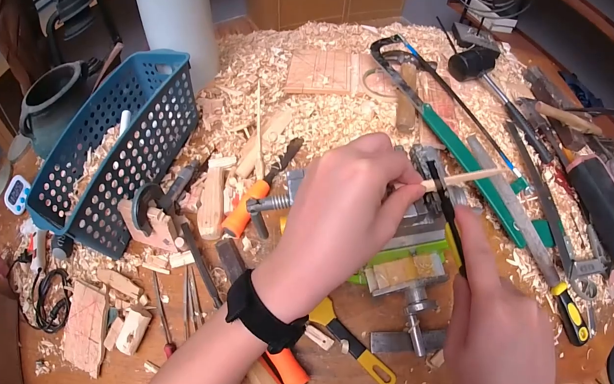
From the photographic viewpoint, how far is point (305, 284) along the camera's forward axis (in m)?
0.185

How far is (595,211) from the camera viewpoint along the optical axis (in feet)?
1.104

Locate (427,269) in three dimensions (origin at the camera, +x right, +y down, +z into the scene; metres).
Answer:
(0.125, 0.082, 0.293)

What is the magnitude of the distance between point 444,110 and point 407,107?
2.98 inches

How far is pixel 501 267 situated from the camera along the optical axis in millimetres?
338

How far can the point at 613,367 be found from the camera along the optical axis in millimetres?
626

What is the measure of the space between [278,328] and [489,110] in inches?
19.70

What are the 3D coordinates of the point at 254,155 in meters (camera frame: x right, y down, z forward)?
(-0.073, -0.049, 0.409)

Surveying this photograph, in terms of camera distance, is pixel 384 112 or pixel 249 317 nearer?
pixel 249 317

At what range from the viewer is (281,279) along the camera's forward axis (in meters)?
0.188

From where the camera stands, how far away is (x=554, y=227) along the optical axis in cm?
33.0

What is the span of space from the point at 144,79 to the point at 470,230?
505mm

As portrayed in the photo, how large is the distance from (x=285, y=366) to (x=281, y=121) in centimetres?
32.6

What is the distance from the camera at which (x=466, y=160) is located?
1.231 feet

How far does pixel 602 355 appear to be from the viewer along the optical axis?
23.9 centimetres

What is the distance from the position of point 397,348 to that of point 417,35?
647 mm

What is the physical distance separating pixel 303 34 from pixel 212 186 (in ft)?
1.356

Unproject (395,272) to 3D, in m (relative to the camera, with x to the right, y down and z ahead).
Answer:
(0.089, 0.083, 0.292)

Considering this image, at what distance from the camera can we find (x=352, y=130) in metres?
0.446
